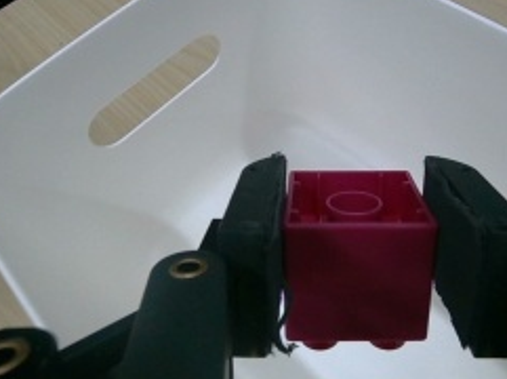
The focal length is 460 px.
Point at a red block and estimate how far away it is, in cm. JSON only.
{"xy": [360, 224], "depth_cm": 9.1}
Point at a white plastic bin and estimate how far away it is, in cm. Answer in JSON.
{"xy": [362, 78], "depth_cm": 25.8}
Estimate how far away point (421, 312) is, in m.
0.10
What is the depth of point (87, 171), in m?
0.23
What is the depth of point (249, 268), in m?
0.07
